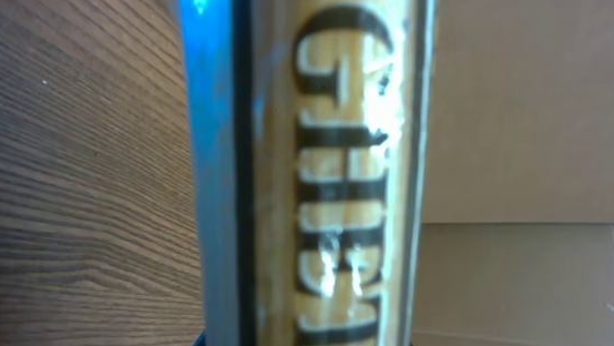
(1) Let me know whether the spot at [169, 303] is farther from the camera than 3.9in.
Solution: yes
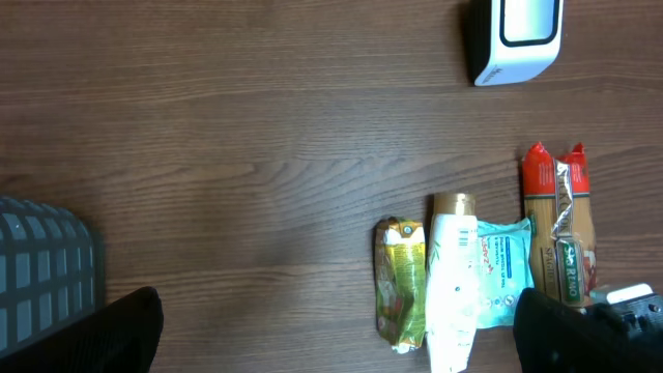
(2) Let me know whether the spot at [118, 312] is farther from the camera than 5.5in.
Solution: no
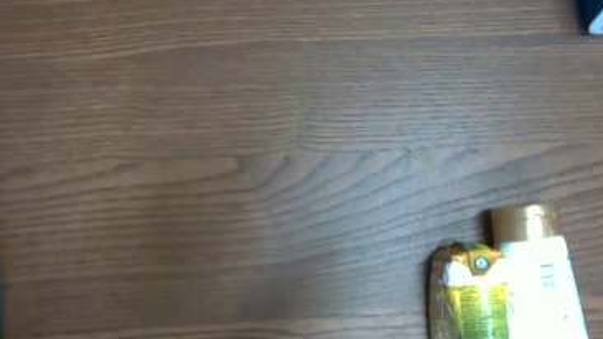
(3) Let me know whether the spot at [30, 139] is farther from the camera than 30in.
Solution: no
